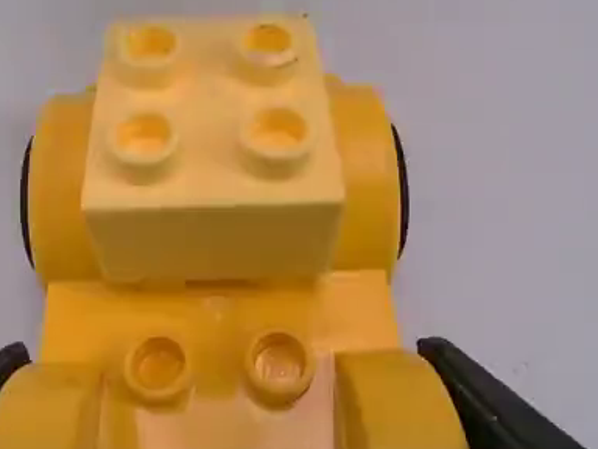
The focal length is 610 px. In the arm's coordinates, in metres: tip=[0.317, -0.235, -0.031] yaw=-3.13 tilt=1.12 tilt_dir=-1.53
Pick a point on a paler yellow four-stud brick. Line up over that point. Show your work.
Paler yellow four-stud brick: pixel (214, 148)
Going straight down, the gripper lands at: (226, 374)
Gap right in the picture: about 0.001 m
Gap up in the picture: about 0.017 m
Picture right, in the arm's axes = (cos(yaw), sin(yaw)) = (cos(-3.13), sin(-3.13)) = (-1.000, -0.012)
Picture up, in the arm's axes = (-sin(yaw), cos(yaw)) = (0.012, -1.000)
Move = gap right * picture right + gap up * picture up = 0.001 * (-1.000, -0.012) + 0.017 * (0.012, -1.000) = (-0.001, -0.017) m
Target = tip + move = (0.317, -0.235) + (-0.001, -0.017) = (0.316, -0.252) m
Length of the move = sqrt((-0.001)^2 + (-0.017)^2) = 0.017 m
Lined up before moving (within 0.02 m)? 0.017 < 0.02, so yes
